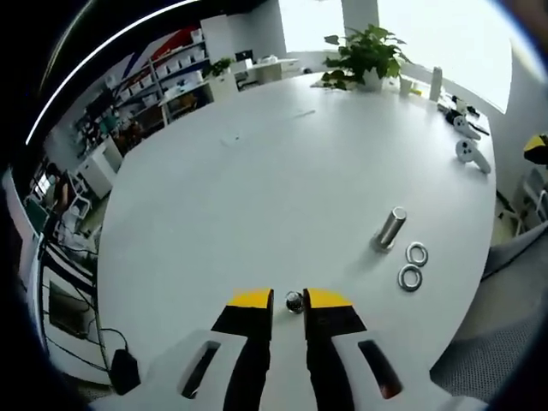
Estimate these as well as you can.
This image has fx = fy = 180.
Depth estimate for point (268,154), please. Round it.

15in

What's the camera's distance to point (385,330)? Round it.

6in

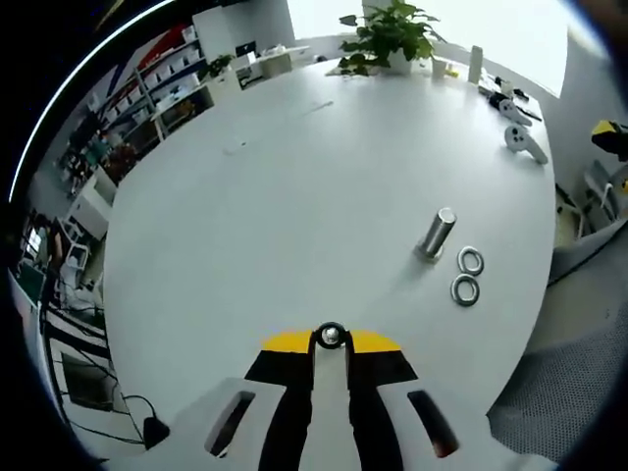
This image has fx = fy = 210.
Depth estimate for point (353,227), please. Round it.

10in

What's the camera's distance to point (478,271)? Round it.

7in

